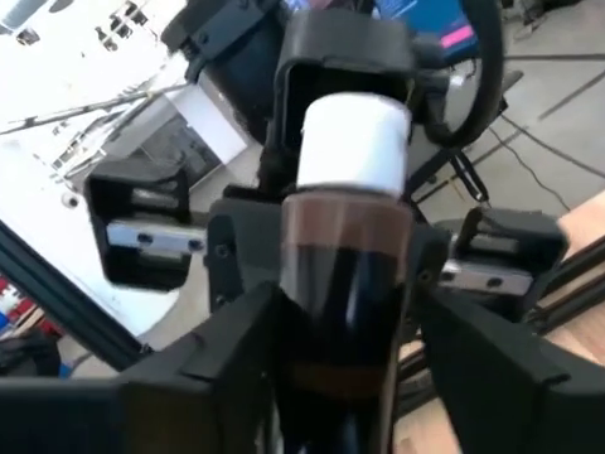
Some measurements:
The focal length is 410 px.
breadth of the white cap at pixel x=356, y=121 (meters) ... 0.025
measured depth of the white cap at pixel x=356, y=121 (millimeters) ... 97
